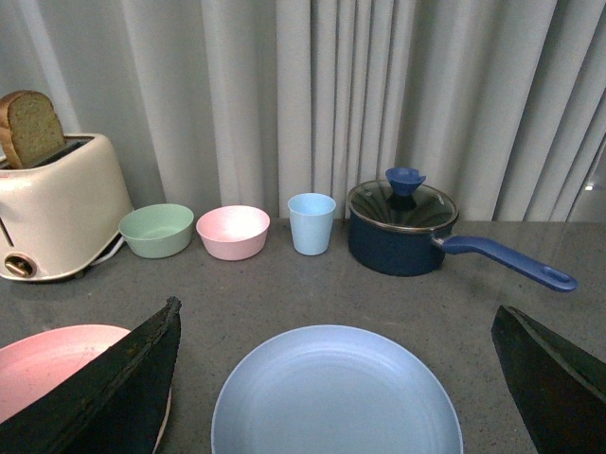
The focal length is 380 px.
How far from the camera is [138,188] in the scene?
2.350 ft

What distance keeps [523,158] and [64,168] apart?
2.364 ft

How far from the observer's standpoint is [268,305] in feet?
1.656

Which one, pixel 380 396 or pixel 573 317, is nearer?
pixel 380 396

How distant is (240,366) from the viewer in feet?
1.244

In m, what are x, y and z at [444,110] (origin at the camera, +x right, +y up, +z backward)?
(0.227, 0.196, -0.605)

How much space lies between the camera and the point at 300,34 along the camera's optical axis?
53.4 centimetres

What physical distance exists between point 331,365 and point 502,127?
0.478 meters

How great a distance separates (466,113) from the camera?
631 millimetres

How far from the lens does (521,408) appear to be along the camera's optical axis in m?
0.089

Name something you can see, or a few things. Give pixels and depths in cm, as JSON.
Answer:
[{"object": "light blue plate", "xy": [336, 397], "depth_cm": 38.3}, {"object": "pink plate", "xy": [48, 363], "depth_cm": 39.9}, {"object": "long handle", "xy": [511, 260], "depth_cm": 44.5}]

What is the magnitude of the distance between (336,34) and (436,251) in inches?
13.57

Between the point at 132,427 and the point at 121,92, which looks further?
the point at 121,92

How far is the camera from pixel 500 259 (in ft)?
1.482

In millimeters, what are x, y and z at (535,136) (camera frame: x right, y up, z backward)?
(387, 159, -624)

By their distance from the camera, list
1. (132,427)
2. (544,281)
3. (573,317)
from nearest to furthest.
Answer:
(132,427) < (544,281) < (573,317)

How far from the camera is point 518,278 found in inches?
22.11

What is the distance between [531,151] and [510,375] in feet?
2.183
